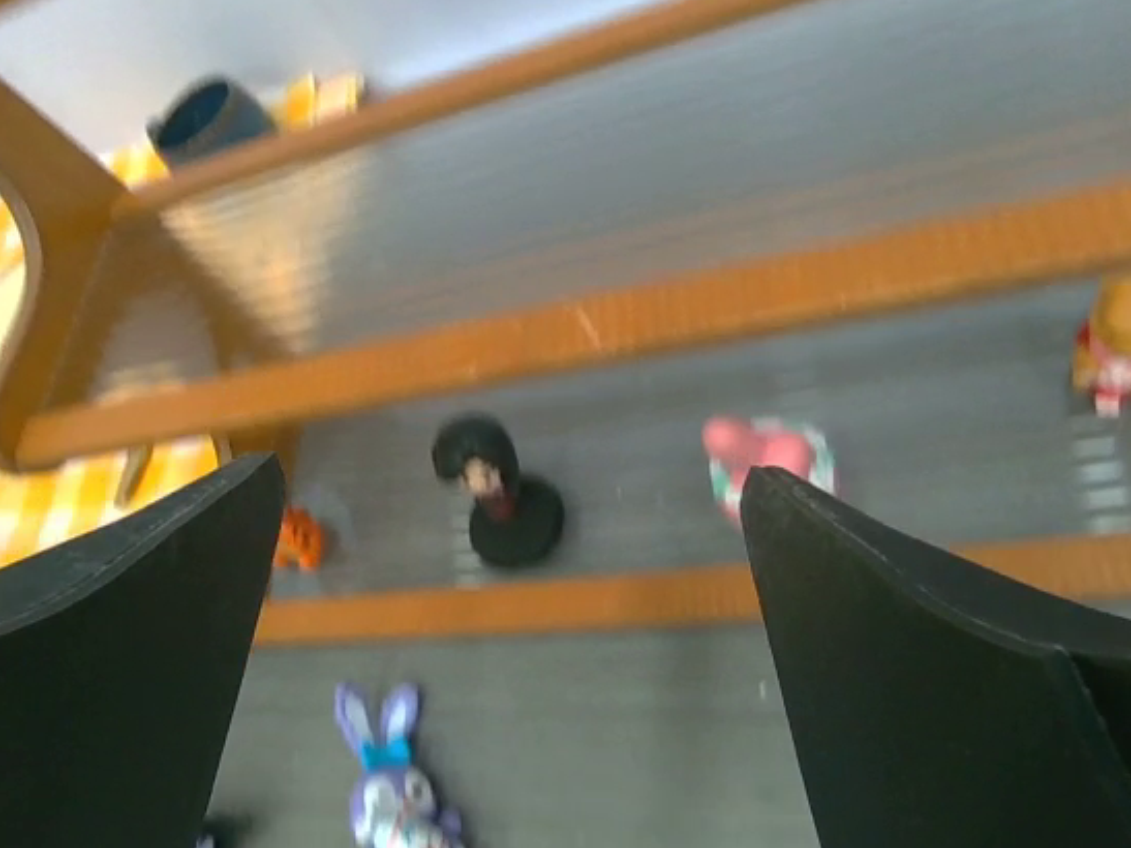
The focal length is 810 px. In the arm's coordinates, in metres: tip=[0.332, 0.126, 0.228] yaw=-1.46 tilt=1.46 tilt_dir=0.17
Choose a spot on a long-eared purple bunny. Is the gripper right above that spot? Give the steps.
Long-eared purple bunny: pixel (410, 838)
Going straight down, the gripper lands at: (748, 702)
Error right in the picture ≈ -0.125 m
Error up in the picture ≈ -0.046 m
Picture right, in the arm's axes = (cos(yaw), sin(yaw)) = (cos(-1.46), sin(-1.46)) = (0.111, -0.994)
Picture up, in the arm's axes = (-sin(yaw), cos(yaw)) = (0.994, 0.111)
Move = error right · picture right + error up · picture up = -0.125 · (0.111, -0.994) + (-0.046) · (0.994, 0.111) = (-0.060, 0.119) m
New position = tip + move = (0.332, 0.126) + (-0.060, 0.119) = (0.272, 0.245) m
Length of the move = √((-0.060)² + 0.119²) = 0.133 m
Lined up (within 0.02 m)? 0.133 ≥ 0.02, so no
